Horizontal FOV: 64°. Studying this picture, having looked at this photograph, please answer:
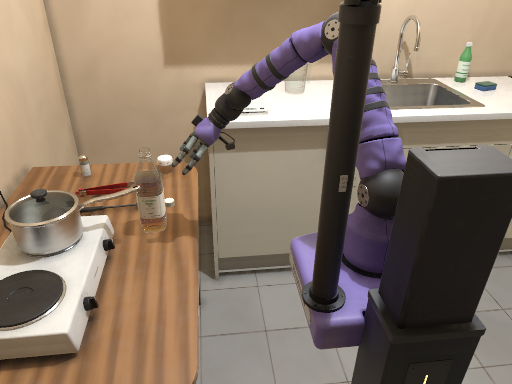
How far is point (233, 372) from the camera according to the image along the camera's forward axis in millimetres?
1720

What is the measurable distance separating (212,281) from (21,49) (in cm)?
139.5

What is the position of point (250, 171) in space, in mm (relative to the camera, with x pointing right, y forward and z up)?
(-26, 1898, 95)

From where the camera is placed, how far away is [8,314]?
892mm

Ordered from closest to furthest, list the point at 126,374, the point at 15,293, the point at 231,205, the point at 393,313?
the point at 393,313
the point at 126,374
the point at 15,293
the point at 231,205

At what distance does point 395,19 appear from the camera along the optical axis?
2.20 m

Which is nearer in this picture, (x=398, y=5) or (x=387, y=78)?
(x=398, y=5)

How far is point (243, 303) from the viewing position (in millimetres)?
2061

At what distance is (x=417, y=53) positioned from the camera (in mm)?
2312

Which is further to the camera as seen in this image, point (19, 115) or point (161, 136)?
point (161, 136)

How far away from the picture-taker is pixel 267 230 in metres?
2.08

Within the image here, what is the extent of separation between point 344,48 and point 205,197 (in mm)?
2089

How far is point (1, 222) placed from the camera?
1.34 meters

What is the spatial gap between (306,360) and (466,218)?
4.503 feet

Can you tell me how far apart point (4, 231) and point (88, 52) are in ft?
3.81

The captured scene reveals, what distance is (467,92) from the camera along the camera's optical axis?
7.027 feet

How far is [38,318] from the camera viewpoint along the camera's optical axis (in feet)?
2.93

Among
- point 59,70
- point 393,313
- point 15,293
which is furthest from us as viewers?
point 59,70

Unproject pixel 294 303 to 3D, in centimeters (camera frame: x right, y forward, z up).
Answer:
(19.4, 206.5, -56.3)

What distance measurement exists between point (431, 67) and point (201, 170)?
1.48 meters

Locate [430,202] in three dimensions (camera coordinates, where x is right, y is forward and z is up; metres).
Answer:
(0.245, 0.575, -0.015)

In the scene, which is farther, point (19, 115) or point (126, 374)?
point (19, 115)

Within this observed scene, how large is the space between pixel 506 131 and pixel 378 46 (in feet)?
2.61
